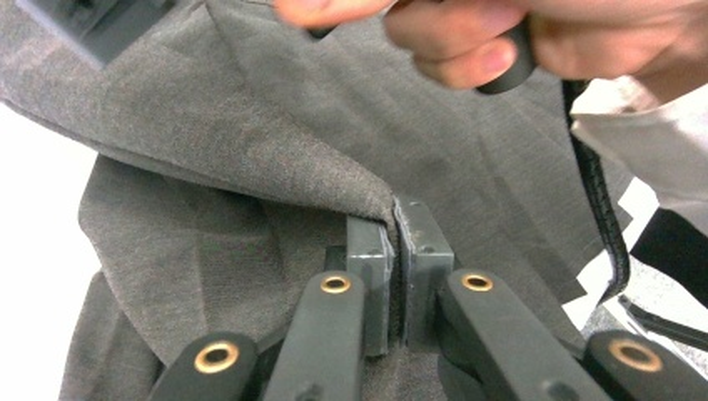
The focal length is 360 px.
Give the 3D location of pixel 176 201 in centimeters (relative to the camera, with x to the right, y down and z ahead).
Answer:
(-9.5, 0.0, 19.3)

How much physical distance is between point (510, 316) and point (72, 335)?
18.7 centimetres

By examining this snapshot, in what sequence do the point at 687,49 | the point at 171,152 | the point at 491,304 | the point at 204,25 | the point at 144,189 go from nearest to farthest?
the point at 491,304 < the point at 687,49 < the point at 171,152 < the point at 144,189 < the point at 204,25

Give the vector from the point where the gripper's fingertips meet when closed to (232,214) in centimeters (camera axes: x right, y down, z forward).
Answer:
(-7.3, 0.0, 7.5)

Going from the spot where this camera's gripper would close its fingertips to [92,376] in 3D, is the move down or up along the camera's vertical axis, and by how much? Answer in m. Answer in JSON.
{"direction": "down", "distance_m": 0.064}

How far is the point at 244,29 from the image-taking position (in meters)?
0.288

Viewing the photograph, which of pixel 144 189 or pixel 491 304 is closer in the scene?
pixel 491 304

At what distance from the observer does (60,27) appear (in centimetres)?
9.3

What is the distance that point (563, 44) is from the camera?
115 millimetres

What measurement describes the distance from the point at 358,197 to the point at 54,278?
174mm

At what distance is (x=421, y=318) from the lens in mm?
84

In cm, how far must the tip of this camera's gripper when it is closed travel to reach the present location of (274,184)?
4.0

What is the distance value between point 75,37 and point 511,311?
0.402 feet

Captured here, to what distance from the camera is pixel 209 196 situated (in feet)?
0.635

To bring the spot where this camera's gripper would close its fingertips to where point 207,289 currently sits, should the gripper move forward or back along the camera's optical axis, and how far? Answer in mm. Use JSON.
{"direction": "forward", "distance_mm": 49}

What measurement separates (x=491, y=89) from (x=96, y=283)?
7.76 inches

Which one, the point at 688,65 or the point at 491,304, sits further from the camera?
the point at 688,65

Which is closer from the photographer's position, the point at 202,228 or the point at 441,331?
the point at 441,331

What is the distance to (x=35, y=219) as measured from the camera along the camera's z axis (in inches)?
7.49

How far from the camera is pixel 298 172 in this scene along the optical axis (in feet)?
0.387

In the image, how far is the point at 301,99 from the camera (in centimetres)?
26.2

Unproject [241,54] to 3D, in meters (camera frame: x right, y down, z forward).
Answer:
(-0.086, -0.112, 0.276)

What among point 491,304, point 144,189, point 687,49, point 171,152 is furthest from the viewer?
point 144,189

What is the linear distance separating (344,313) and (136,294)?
0.445 feet

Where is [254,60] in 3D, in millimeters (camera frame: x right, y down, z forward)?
(-76, -107, 276)

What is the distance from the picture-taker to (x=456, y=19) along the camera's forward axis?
0.108 metres

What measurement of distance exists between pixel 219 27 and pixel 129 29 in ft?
0.697
